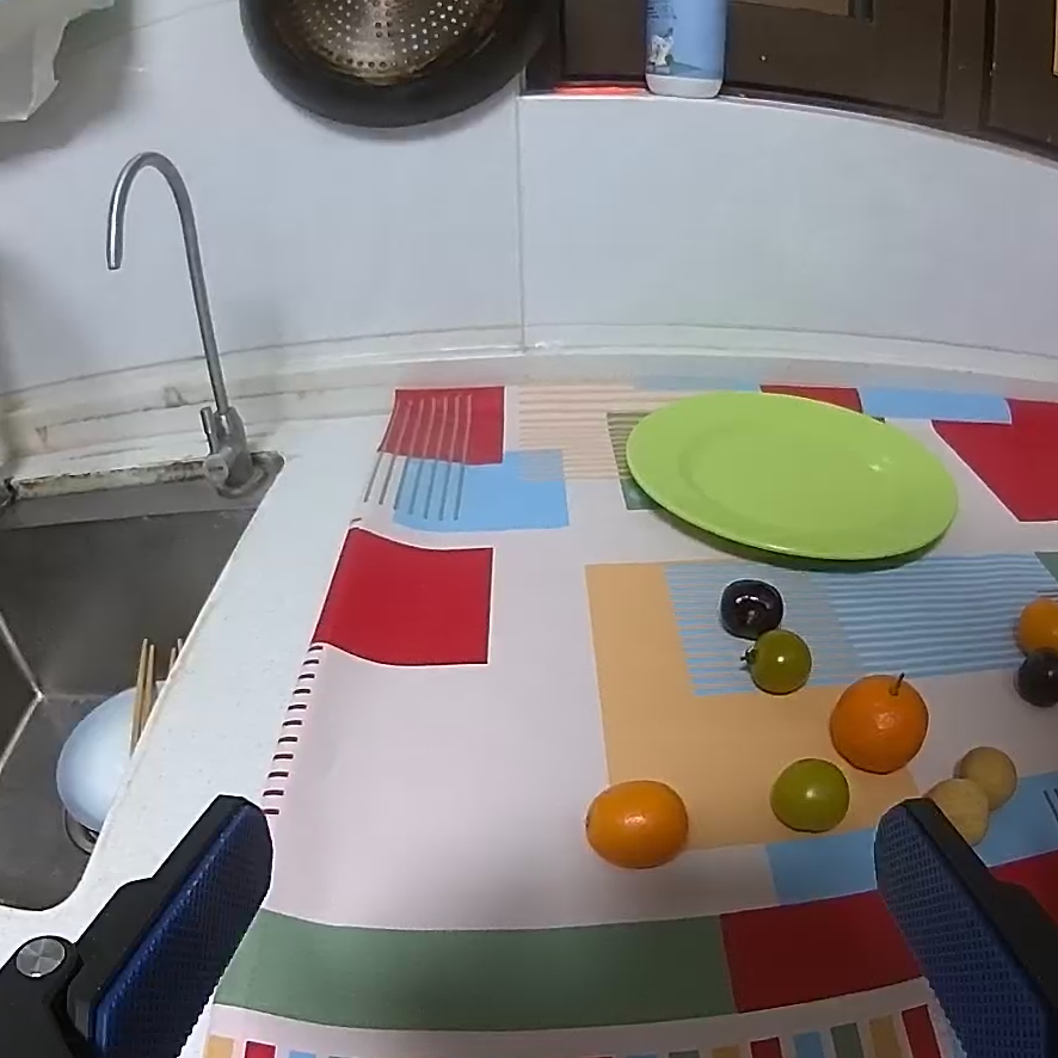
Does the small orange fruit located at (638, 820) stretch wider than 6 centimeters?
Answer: no
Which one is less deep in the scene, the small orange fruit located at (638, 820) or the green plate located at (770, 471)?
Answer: The small orange fruit is closer to the camera.
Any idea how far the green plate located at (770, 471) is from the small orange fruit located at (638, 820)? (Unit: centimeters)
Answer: Roughly 29.9 centimeters.
